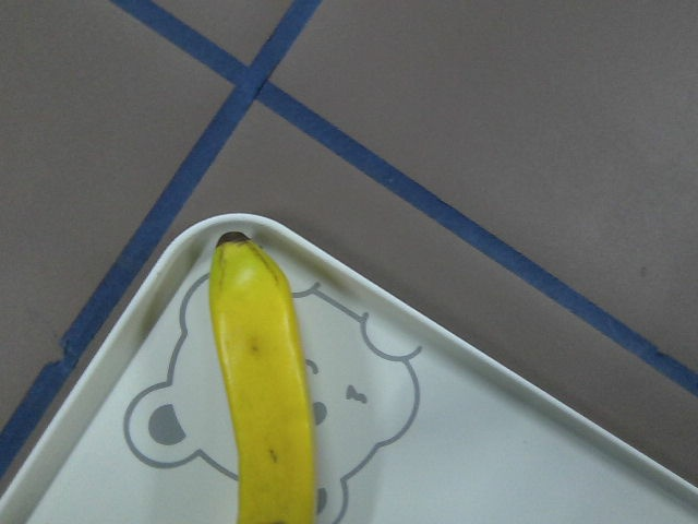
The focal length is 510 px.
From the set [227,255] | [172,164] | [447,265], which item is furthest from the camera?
[447,265]

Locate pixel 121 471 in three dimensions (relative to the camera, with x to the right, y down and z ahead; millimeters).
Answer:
(-92, 83, 204)

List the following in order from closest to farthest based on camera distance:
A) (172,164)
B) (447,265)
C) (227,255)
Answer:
(227,255) < (172,164) < (447,265)

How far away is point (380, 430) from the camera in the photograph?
22.3 centimetres

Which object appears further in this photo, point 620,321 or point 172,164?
point 620,321

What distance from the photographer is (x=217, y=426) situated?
8.32 inches

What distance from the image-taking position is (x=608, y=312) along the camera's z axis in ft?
0.803

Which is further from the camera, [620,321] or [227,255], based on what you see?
[620,321]

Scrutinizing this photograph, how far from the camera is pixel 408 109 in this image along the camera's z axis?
9.00 inches

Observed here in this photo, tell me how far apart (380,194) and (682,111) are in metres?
0.162

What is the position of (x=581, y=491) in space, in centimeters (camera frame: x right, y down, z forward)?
(11.0, 10.7, 23.9)

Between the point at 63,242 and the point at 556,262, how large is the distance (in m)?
0.216

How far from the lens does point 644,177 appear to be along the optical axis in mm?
249

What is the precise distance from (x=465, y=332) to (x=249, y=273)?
0.344 feet

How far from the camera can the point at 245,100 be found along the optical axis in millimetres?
217

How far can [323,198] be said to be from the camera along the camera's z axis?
8.73 inches

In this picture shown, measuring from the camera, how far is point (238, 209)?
215 millimetres

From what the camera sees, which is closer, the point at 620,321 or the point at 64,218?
the point at 64,218

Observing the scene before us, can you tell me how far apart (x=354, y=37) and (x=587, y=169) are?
0.126m

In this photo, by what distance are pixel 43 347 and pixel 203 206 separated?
8.4 cm

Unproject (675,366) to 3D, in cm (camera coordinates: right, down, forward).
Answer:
(16.2, 5.0, 25.1)

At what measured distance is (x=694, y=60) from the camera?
25.4 cm

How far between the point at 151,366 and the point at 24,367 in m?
0.048
